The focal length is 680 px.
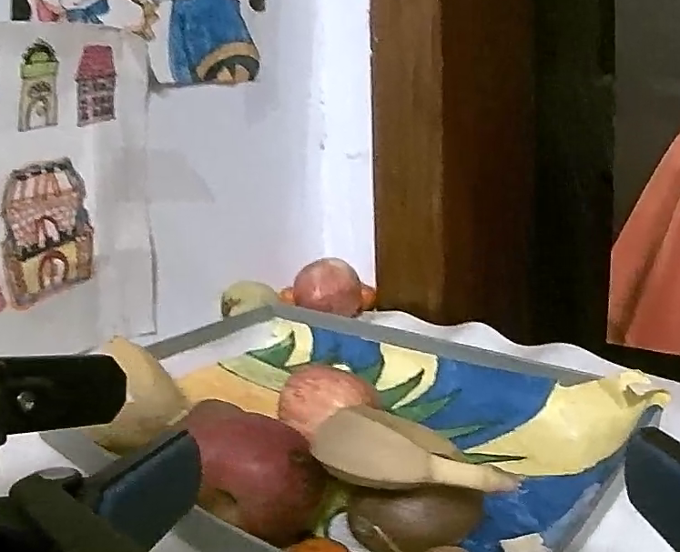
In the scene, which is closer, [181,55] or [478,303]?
[181,55]

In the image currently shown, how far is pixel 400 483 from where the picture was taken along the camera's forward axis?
261mm

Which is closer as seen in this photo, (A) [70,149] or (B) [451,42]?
(A) [70,149]

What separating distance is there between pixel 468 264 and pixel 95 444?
43.7cm

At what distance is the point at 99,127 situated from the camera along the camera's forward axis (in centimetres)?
50.6

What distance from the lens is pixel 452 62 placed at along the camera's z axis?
0.618m

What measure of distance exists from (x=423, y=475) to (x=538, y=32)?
63.5 centimetres

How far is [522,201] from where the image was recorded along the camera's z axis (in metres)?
0.765

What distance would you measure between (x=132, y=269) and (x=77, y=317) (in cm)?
6.4

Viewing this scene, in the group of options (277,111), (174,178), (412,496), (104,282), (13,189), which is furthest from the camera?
(277,111)

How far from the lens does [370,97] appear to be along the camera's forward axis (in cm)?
65.2

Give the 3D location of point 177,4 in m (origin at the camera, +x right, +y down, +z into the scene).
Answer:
(-0.143, -0.230, 0.538)

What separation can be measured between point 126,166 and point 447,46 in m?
0.310

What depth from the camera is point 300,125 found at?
680mm

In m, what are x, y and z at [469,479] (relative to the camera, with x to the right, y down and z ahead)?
(0.049, 0.080, 0.254)

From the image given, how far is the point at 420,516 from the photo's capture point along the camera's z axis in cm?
28.6

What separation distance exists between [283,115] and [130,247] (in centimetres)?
21.2

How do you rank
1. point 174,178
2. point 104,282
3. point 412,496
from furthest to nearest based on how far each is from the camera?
point 174,178 → point 104,282 → point 412,496

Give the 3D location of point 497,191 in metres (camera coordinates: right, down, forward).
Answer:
(0.168, -0.091, 0.715)

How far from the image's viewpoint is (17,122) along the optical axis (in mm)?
450

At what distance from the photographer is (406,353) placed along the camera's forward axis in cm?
53.0

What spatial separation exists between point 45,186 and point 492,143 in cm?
44.6

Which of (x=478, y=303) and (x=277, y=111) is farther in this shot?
(x=478, y=303)
